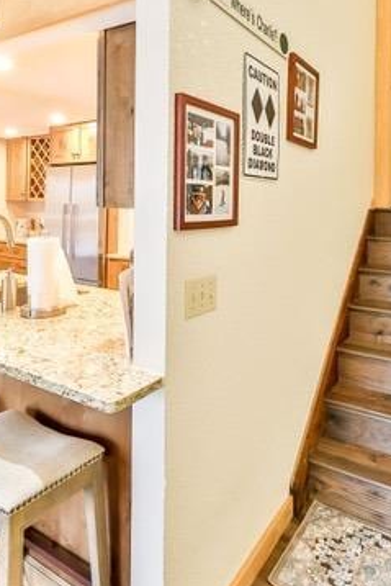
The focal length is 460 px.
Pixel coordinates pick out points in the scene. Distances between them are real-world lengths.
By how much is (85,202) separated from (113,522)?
3.61 metres

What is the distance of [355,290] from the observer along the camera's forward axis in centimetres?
280

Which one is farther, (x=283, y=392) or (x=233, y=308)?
(x=283, y=392)

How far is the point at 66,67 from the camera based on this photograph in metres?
3.12

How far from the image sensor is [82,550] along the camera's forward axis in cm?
177

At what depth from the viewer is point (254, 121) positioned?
1.49 meters

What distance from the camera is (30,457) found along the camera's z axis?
1458 mm

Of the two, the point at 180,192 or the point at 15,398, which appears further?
the point at 15,398

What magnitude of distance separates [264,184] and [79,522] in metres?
1.32

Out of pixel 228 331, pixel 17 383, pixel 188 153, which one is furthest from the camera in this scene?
pixel 17 383

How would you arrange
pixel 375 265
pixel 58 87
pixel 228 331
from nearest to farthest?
pixel 228 331
pixel 375 265
pixel 58 87

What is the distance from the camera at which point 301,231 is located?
78.8 inches

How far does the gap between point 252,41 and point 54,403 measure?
142 cm

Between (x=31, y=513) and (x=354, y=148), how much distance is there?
2.42 m

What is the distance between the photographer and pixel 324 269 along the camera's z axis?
232 cm

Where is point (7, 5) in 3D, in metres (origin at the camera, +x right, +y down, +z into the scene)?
(-0.65, -0.98, 1.45)

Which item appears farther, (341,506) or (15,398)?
(341,506)

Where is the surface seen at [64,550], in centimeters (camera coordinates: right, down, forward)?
(-44, 86, 182)

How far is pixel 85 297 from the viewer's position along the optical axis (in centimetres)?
230

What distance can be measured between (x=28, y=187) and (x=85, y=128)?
6.39ft

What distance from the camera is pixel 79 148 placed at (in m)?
4.83

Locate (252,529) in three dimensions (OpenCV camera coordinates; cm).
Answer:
(22, 83, 187)

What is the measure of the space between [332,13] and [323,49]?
27 cm
